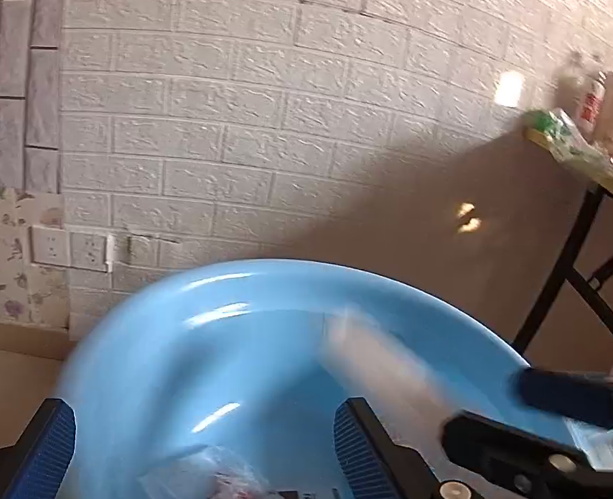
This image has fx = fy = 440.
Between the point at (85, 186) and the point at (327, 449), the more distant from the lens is the point at (85, 186).
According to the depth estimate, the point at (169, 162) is 76 cm from the camera.
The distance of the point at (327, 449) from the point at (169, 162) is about 63 cm.
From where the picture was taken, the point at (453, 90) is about 77 cm away.
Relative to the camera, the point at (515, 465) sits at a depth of 11 cm.
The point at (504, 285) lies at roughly 101 cm from the camera.
